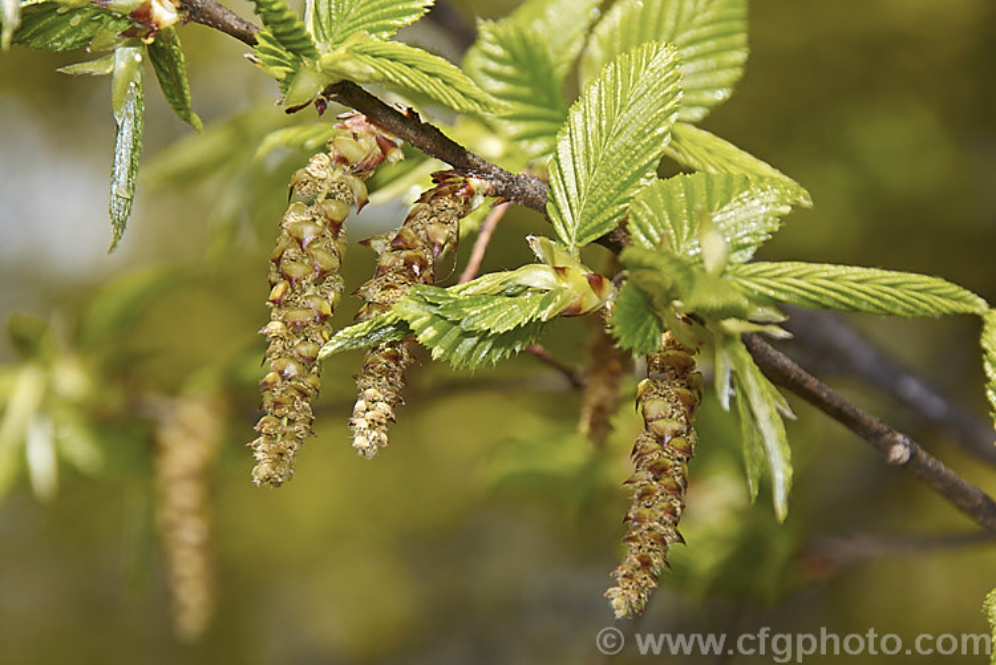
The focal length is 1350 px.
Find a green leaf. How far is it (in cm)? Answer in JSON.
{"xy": [614, 142], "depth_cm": 17.4}
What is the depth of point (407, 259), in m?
0.17
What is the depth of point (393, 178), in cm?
22.0
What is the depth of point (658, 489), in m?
0.17
